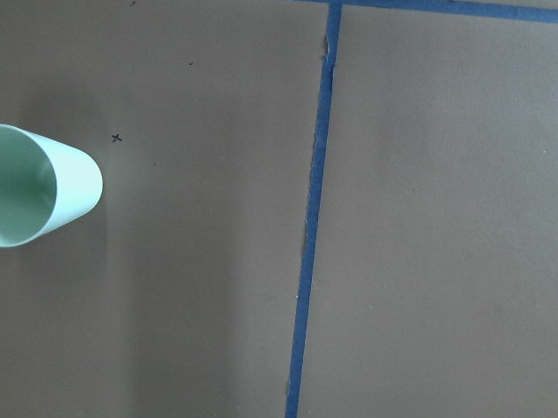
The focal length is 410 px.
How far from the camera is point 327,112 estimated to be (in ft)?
1.063

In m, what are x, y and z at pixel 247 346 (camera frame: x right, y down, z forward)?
(-0.026, 0.115, 0.344)

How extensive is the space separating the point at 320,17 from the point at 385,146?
11.2 centimetres

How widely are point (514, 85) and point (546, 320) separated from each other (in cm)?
19.1

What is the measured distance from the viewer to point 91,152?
333 mm

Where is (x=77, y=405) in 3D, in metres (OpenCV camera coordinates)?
(-0.173, 0.169, 0.353)

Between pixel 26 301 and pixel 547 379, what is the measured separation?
440 mm

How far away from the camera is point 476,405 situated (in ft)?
1.122

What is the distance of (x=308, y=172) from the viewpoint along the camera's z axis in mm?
329

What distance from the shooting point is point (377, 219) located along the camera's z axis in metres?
0.331

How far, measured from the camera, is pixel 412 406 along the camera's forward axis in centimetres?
34.4

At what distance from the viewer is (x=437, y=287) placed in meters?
0.334

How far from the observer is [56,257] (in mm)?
342

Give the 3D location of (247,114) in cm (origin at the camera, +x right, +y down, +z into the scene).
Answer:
(-2.5, -7.6, 32.6)

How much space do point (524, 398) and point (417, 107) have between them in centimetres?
25.7

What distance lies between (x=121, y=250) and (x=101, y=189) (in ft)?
0.173

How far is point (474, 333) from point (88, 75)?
0.375 m

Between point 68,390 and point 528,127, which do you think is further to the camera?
point 68,390

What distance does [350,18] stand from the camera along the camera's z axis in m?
0.317
